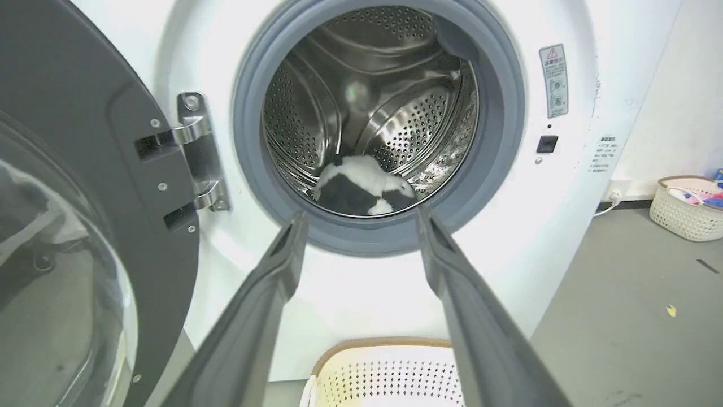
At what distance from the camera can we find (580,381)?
0.533 meters

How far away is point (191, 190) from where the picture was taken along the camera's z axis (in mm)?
281

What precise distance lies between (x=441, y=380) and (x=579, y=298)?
49.9 centimetres

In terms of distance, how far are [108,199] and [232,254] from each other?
176 mm

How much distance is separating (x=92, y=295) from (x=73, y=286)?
0.015 m

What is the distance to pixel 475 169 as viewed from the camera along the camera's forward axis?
385 mm

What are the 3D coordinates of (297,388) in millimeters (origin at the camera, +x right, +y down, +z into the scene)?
(-118, 373, 524)

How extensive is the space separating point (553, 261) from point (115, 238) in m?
0.540

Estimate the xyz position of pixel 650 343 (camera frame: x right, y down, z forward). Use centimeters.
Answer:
(68.1, 34.4, 59.5)

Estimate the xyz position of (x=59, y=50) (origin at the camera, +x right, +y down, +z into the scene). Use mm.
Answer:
(-196, -96, 169)

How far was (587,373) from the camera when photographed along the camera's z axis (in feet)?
1.791

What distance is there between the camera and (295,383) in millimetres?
529

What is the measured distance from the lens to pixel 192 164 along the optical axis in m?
0.310

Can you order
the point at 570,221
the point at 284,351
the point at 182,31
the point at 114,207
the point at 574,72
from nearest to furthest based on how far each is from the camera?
1. the point at 114,207
2. the point at 182,31
3. the point at 574,72
4. the point at 570,221
5. the point at 284,351

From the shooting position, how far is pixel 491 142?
351 mm

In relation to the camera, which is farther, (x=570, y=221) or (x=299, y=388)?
(x=299, y=388)

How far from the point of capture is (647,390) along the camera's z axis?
1.670 ft

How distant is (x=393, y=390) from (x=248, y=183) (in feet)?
1.497

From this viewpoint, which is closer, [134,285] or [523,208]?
[134,285]

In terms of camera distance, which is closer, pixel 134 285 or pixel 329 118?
pixel 134 285

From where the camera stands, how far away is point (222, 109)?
0.966ft

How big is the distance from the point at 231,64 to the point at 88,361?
0.975 feet

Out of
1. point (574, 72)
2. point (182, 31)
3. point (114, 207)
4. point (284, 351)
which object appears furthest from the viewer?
point (284, 351)
